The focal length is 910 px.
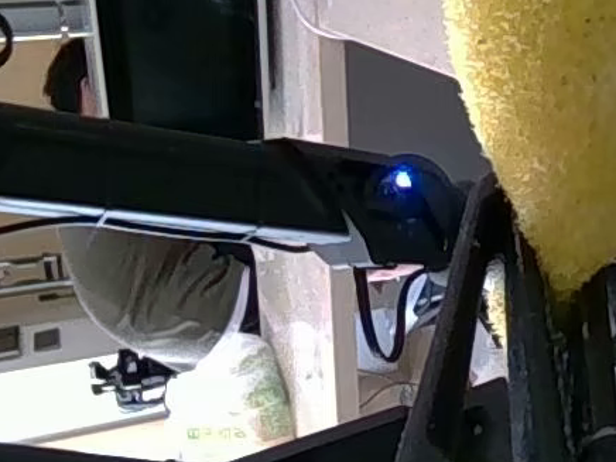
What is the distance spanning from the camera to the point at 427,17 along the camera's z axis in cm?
90.0

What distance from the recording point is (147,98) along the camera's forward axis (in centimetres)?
155.5

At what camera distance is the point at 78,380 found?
11.461ft

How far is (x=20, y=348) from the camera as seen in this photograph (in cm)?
355.2

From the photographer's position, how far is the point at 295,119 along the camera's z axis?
1.483 meters

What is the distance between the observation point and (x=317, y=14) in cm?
128.4

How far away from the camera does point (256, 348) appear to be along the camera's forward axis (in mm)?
2006

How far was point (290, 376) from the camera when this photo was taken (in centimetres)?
182.6
